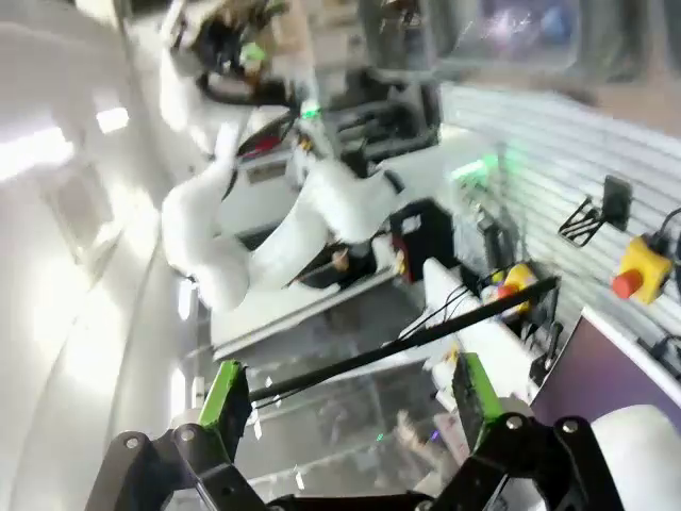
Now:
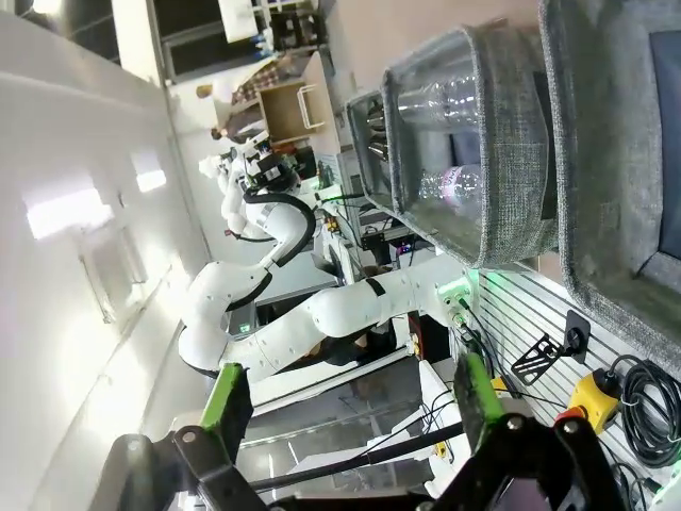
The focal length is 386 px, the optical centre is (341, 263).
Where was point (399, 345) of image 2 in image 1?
[380, 268]
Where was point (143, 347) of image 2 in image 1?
[116, 286]
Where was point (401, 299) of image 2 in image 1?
[417, 188]
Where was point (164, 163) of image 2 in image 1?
[124, 102]
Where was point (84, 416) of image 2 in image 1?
[64, 363]
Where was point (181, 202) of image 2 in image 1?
[144, 140]
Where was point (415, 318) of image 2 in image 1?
[399, 235]
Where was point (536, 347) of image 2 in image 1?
[580, 210]
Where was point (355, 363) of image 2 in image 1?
[335, 288]
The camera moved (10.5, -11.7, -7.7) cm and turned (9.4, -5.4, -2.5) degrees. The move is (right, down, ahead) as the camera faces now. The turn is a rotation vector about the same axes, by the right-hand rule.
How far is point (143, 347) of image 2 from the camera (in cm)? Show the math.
Same point in image 1: (116, 286)
Lens distortion: too large to triangulate
Depth ≈ 274.5 cm
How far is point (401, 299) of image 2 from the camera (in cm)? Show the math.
Same point in image 1: (417, 188)
Lens distortion: small
Without the rotation = (417, 188) rotated by (-9.4, 5.4, 2.5) degrees = (456, 255)
Parallax in x = 456 − 401 = 55 px
Pixels from centre = 456 − 341 = 115 px
Depth = (focal length × move right − pixels from centre × move ahead) / parallax = (386 × 10.5 − 115 × (-7.7)) / 55 = (4053 − (-885.5)) / 55 = 4938.5 / 55 = 89.8 cm
